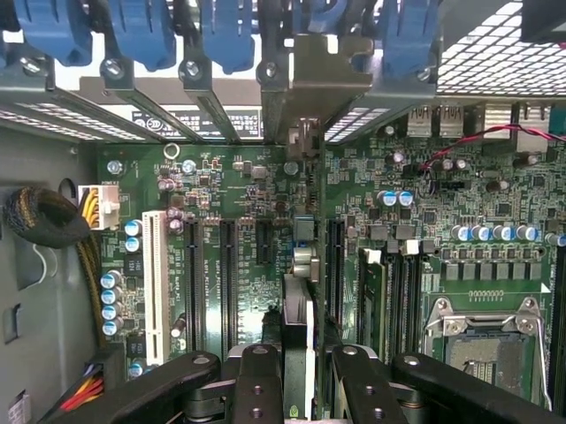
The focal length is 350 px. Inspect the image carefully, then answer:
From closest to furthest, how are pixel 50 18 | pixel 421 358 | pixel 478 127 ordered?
pixel 50 18, pixel 421 358, pixel 478 127

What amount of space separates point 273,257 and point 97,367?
11.0 centimetres

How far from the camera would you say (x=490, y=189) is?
20.6 centimetres

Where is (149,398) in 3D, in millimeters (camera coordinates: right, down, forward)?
(-30, 42, 79)

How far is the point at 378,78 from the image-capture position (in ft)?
0.300

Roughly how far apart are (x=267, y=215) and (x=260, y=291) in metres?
0.045

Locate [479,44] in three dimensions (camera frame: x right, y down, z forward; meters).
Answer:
(0.062, -0.054, 0.108)

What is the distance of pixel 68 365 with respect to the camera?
180 millimetres

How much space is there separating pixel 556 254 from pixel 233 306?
20.0 centimetres

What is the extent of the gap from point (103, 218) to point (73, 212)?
16 mm

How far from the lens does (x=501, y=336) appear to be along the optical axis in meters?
0.213

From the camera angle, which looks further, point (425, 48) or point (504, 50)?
point (504, 50)

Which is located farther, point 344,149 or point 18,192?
point 344,149

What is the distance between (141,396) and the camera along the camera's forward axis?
3.11 inches

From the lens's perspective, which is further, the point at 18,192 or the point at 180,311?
the point at 180,311

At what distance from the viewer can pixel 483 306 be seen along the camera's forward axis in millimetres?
212

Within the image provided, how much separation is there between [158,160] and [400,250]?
0.147 m

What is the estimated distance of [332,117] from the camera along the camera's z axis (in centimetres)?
12.6

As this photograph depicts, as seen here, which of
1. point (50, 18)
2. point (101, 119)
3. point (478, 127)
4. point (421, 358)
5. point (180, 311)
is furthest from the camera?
point (180, 311)

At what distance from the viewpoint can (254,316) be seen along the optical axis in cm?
20.6

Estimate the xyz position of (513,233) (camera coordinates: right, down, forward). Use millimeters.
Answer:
(139, 11, 207)

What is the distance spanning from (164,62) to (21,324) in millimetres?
134

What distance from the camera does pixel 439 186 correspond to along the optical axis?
0.204 m
